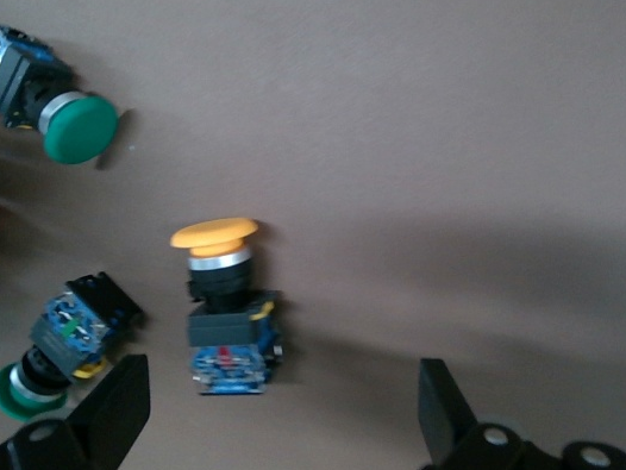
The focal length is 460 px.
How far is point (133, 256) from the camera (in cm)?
24.8
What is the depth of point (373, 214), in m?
0.216
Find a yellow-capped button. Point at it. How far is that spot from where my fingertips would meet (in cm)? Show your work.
Where the fingertips would meet: at (288, 368), depth: about 16.4 cm
Yellow-capped button: at (218, 237), depth: about 20.3 cm
Ahead = object depth - fingertip depth = 20.3 - 16.4 = 3.9 cm
Right of the fingertips: about -3.3 cm
Down from the fingertips: about -4.3 cm
Straight-line distance = sqrt(ahead^2 + right^2 + down^2) = sqrt(3.9^2 + (-3.3)^2 + (-4.3)^2) = 6.7 cm
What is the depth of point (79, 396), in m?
0.265
